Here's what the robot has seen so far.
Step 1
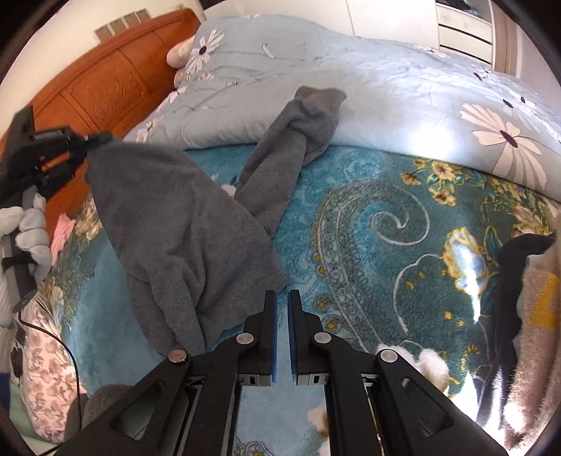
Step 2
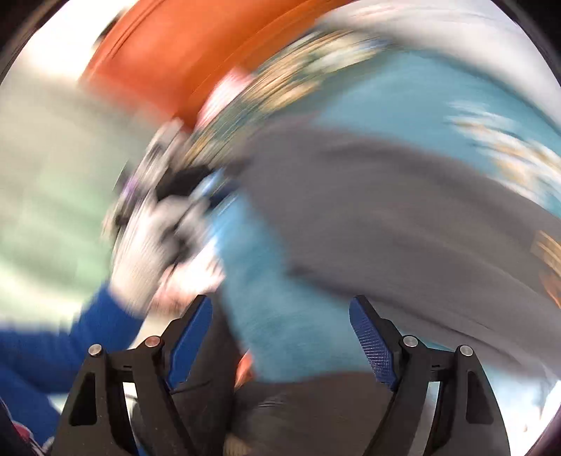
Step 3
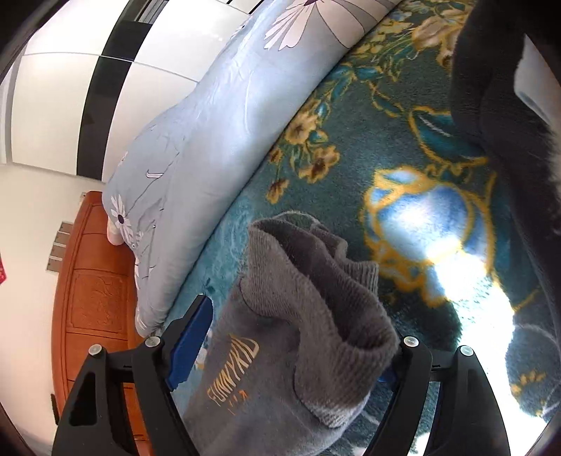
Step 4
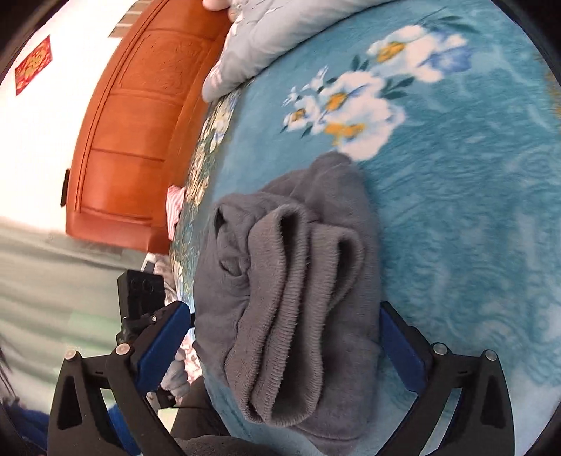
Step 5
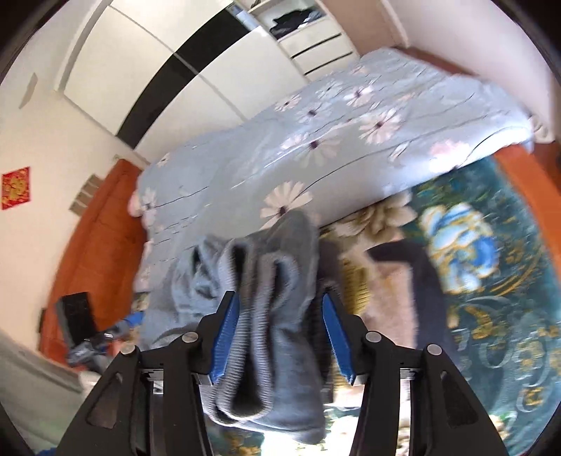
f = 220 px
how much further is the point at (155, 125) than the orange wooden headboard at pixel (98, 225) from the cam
By about 23.3 cm.

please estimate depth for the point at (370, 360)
About 6.8 cm from the camera.

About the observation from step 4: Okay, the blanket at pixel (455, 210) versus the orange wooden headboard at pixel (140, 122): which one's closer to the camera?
The blanket, I think.

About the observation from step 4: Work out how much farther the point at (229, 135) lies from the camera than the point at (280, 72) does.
Estimated 15.0 cm.

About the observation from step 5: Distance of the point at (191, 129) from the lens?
It's 144.6 cm away.

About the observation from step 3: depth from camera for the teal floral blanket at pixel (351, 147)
The teal floral blanket at pixel (351, 147) sits about 13.7 cm away.

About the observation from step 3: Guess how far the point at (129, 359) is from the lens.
Approximately 6.0 cm.

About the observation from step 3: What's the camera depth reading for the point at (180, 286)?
It's 41.2 cm away.

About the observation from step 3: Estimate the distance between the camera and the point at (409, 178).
Maybe 10.1 cm.

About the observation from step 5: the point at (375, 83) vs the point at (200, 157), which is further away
The farther one is the point at (200, 157).

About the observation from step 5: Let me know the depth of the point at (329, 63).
The camera is 102.6 cm from the point at (329, 63).

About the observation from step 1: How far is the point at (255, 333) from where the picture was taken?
About 8.5 cm from the camera.

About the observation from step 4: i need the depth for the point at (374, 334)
Close to 9.2 cm.

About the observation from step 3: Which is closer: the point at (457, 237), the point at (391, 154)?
Looks like the point at (457, 237).

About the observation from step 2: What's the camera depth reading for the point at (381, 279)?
Maybe 20.2 cm.

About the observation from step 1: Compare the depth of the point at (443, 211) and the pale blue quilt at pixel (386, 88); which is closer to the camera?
The point at (443, 211), I think.

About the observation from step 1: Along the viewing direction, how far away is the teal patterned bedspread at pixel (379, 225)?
That's 23.9 cm.

